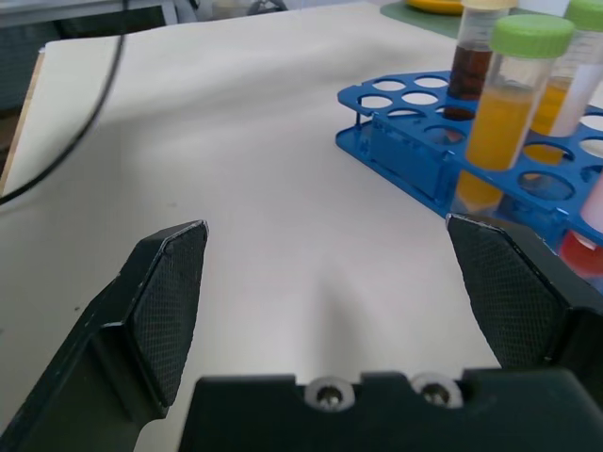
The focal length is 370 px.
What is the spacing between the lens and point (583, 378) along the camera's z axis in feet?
0.198

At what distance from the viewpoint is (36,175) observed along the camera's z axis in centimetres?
29.0

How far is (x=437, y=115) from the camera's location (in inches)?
10.33

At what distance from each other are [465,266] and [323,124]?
26.7 centimetres

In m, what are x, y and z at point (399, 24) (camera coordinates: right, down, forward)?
(0.165, -0.321, 0.588)

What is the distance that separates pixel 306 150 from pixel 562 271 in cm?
25.6

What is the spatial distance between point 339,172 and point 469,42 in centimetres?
12.6

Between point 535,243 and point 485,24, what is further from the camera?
point 485,24

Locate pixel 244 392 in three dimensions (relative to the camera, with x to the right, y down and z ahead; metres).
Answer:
(-0.007, 0.023, 0.050)

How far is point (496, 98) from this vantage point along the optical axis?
18.9 centimetres

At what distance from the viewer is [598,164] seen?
21.1 centimetres

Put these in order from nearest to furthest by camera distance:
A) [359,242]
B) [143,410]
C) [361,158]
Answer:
[143,410] < [359,242] < [361,158]

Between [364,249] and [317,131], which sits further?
[317,131]

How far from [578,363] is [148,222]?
23.4 centimetres

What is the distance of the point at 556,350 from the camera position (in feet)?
0.205

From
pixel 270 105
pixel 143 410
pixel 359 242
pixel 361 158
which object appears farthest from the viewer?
pixel 270 105

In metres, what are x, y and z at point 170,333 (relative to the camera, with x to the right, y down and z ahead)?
(-0.025, 0.022, 0.074)

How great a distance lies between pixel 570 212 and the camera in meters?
0.181

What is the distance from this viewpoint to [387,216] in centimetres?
24.5

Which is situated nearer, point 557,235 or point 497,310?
point 497,310

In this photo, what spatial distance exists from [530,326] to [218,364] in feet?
0.434

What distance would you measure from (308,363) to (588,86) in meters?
0.225

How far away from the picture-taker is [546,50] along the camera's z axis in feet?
0.545
